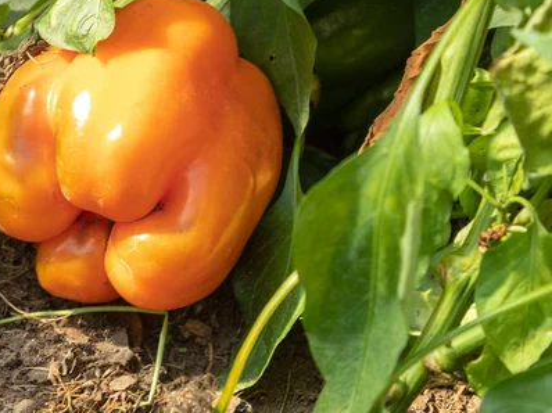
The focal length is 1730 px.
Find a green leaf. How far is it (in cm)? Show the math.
Location: (268, 276)
Edge pixels: (251, 384), (296, 148)
Size in the image = √((296 − 251)² + (384 − 148)²) = 240 px
True size ≈ 7.3 cm
Distance from the camera = focal length × true size / size in the image = 1730 × 7.3 / 240 = 52.6 cm
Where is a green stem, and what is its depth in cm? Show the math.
Location: (444, 309)
Edge pixels: (397, 412), (491, 207)
Size in the image = √((491 − 397)² + (412 − 207)²) = 226 px
True size ≈ 6.1 cm
Distance from the camera = focal length × true size / size in the image = 1730 × 6.1 / 226 = 46.7 cm
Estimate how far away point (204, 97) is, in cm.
51.4
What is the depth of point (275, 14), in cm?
53.5
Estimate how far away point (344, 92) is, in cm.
58.6
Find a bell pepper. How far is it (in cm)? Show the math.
Location: (135, 158)
Edge pixels: (38, 277), (235, 39)
Size in the image = √((235 − 38)² + (277 − 39)²) = 309 px
True size ≈ 9.2 cm
Distance from the camera = focal length × true size / size in the image = 1730 × 9.2 / 309 = 51.5 cm
